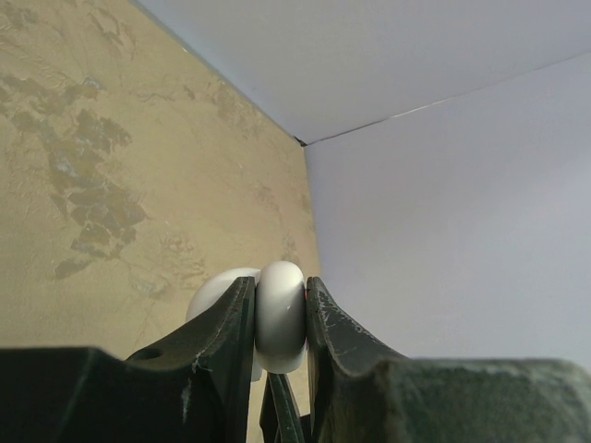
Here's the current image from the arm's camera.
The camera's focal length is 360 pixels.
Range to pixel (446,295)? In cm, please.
71.8 cm
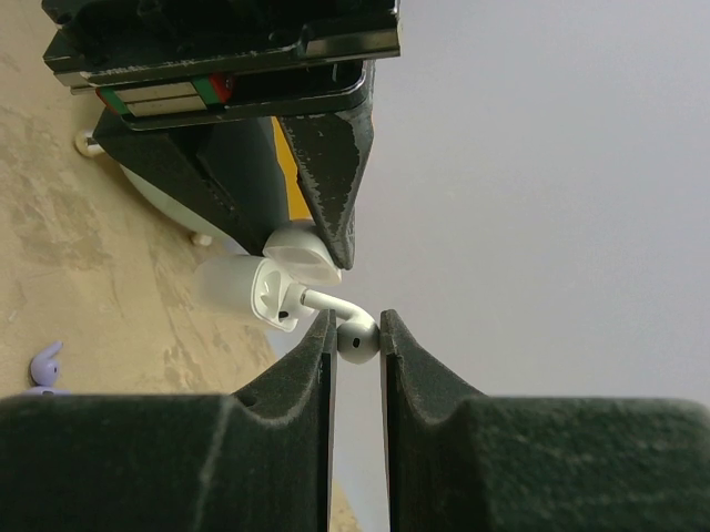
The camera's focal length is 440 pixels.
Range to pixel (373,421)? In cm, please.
60.1 cm
